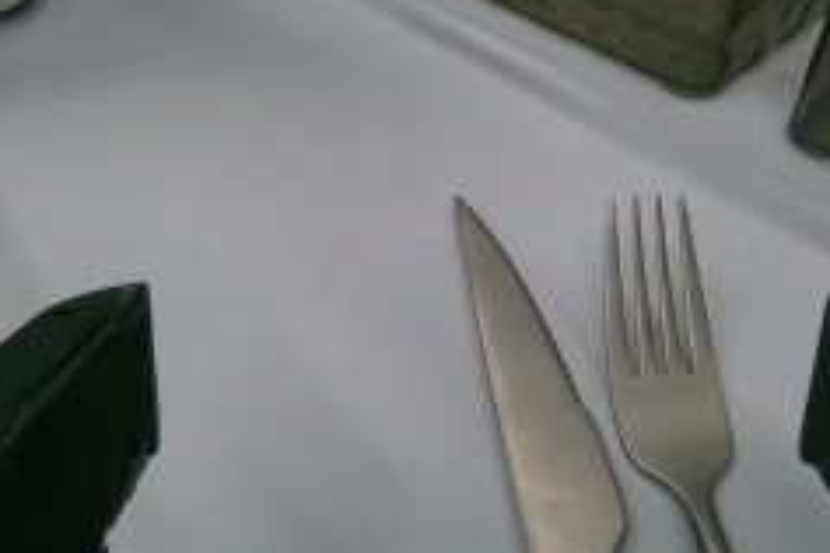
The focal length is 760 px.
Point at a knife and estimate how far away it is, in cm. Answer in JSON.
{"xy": [569, 505], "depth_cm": 15.0}
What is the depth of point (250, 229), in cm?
21.3
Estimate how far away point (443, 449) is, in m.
0.16
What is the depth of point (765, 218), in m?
0.20
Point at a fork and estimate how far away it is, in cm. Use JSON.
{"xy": [663, 362], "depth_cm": 17.1}
